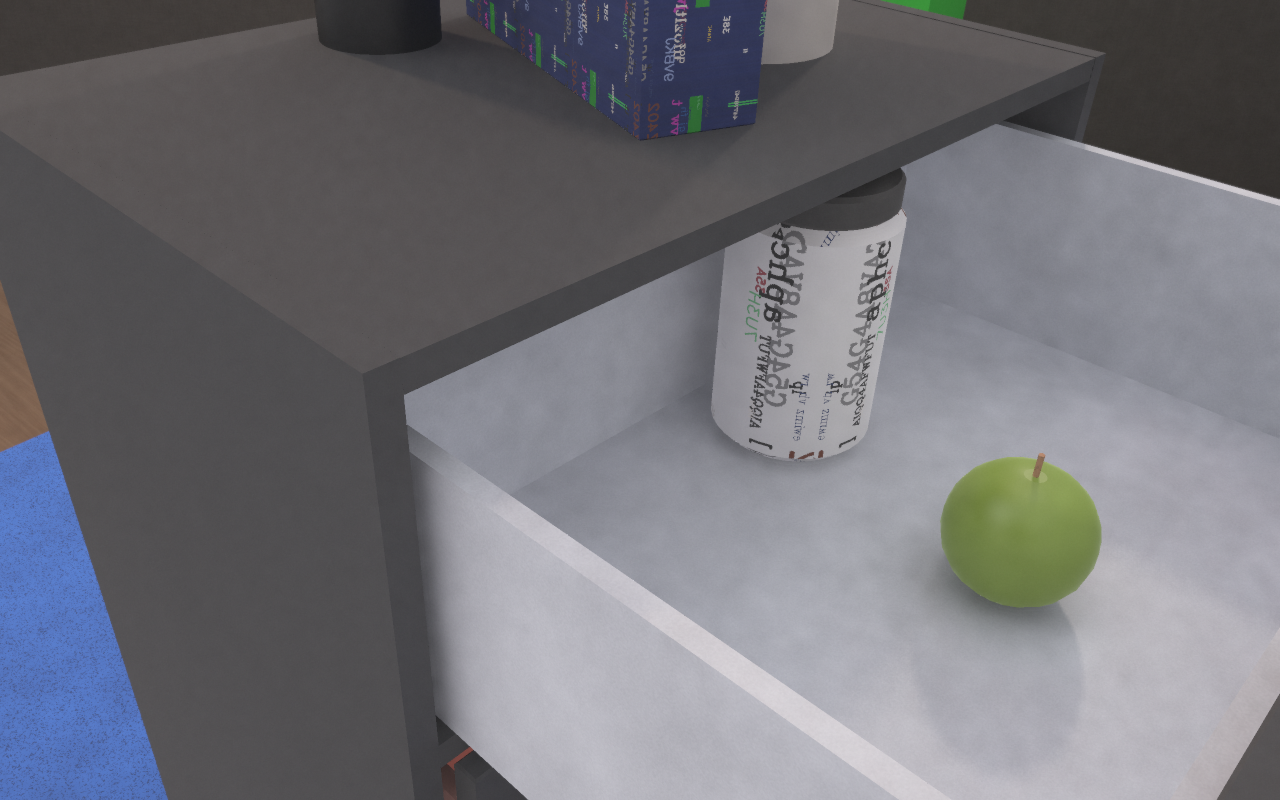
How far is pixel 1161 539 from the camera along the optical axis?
482mm

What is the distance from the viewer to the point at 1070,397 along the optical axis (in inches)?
22.70

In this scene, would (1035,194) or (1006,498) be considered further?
(1035,194)

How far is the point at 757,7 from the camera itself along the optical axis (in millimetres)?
426

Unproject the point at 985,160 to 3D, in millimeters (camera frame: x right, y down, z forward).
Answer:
(192, -133, 605)

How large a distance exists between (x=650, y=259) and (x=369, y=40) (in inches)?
9.46

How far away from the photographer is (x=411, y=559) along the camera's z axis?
0.327 meters

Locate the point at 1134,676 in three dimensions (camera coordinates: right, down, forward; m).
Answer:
(0.188, 0.105, 0.414)

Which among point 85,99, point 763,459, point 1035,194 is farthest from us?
point 1035,194

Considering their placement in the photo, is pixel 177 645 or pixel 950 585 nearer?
pixel 950 585

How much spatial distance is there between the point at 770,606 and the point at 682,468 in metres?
0.096

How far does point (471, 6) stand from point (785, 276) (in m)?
0.242

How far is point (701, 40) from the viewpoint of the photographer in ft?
1.386

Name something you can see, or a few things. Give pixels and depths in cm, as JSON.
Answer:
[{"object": "jar", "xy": [808, 324], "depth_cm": 47.2}]

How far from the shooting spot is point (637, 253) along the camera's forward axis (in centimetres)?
34.9

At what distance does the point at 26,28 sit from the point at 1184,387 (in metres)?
3.488

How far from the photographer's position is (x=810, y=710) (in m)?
0.249

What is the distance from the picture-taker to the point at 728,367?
508 millimetres
